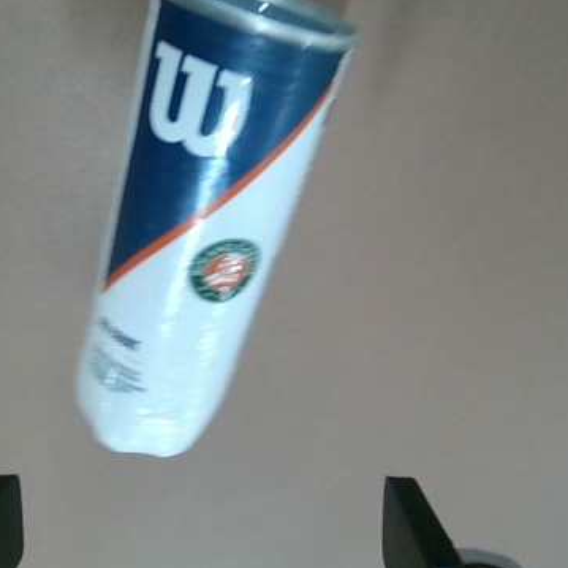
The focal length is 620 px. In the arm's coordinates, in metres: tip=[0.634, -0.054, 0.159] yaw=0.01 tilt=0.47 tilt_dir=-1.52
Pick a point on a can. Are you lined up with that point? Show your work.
Can: at (242, 64)
Going straight down, the gripper lands at: (209, 310)
Error right in the image ≈ 0.015 m
Error up in the image ≈ 0.095 m
Image right, in the arm's axes = (cos(yaw), sin(yaw)) = (cos(0.01), sin(0.01)) = (1.000, 0.010)
Image up, in the arm's axes = (-sin(yaw), cos(yaw)) = (-0.010, 1.000)
Move = error right × image right + error up × image up = 0.015 × (1.000, 0.010) + 0.095 × (-0.010, 1.000) = (0.014, 0.095) m
New position = tip + move = (0.634, -0.054) + (0.014, 0.095) = (0.648, 0.041) m
Distance to move = √(0.014² + 0.095²) = 0.096 m
Lined up (within 0.02 m)? 0.096 ≥ 0.02, so no
